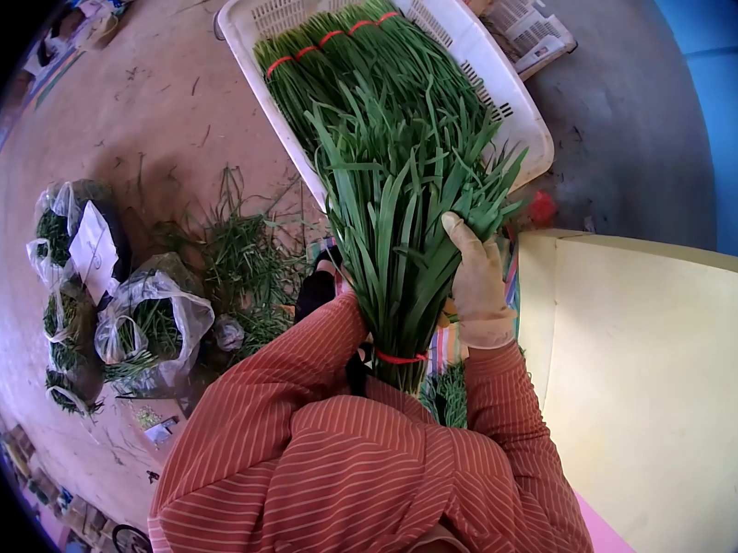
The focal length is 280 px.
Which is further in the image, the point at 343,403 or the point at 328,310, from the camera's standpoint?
the point at 328,310

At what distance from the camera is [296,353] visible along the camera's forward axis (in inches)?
12.72

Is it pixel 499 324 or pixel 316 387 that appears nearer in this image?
pixel 499 324

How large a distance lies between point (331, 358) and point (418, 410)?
0.154 meters

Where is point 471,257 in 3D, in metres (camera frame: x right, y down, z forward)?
(0.110, -0.020, 0.289)

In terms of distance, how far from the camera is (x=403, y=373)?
0.414m

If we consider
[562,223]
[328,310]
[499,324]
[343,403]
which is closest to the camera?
[343,403]

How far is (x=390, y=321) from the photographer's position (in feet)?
1.203

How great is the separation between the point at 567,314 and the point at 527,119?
802 mm

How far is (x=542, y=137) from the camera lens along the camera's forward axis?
1.448ft

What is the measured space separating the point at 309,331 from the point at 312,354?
3.5 cm

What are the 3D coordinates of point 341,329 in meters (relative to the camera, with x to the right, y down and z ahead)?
(-0.037, 0.070, 0.372)

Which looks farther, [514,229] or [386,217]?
[514,229]

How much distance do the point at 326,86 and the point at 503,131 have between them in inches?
16.15

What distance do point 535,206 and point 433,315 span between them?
42.37 inches

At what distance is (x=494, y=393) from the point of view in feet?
0.941

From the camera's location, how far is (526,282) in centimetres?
115.8

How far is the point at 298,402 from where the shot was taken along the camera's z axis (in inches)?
10.76

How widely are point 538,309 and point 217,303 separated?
4.678ft

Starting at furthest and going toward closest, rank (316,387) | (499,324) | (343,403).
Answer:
(316,387)
(499,324)
(343,403)

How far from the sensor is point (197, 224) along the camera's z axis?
3.480 feet

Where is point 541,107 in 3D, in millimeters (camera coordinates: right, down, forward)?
(867, -896, 1074)

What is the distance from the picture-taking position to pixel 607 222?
1197 millimetres
